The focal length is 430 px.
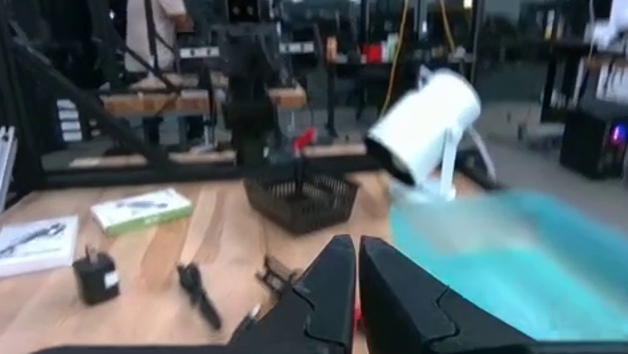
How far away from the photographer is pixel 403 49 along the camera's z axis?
4073mm

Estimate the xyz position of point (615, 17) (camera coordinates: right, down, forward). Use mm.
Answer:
(2265, -1194, 3201)

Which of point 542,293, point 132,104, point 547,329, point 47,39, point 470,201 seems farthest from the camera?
point 47,39

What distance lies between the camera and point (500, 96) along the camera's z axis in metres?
4.612

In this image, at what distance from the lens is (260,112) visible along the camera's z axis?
28.74 inches

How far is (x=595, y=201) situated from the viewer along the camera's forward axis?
2707mm

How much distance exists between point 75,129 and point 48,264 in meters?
1.318

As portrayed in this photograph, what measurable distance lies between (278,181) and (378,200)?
153 millimetres

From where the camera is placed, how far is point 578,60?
3494 mm

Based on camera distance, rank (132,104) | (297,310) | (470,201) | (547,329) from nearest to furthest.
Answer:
1. (297,310)
2. (547,329)
3. (470,201)
4. (132,104)

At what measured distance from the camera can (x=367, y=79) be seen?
13.836 feet

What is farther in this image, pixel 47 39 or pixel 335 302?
pixel 47 39

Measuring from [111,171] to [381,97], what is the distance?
3.749m

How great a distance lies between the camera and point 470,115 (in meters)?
0.609

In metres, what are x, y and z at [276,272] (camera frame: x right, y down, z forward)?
(-0.036, 0.091, 0.417)

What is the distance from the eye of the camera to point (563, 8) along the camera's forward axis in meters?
3.670

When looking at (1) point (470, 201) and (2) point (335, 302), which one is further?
(1) point (470, 201)

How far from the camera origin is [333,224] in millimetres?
562

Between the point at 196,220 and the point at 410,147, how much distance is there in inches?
12.08

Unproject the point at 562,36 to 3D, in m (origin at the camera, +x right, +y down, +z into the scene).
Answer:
(2.128, -1.202, 3.668)

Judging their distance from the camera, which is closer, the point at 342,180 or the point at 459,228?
the point at 459,228

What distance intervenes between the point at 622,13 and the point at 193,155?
3611mm

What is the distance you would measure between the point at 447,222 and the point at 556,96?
3.815m
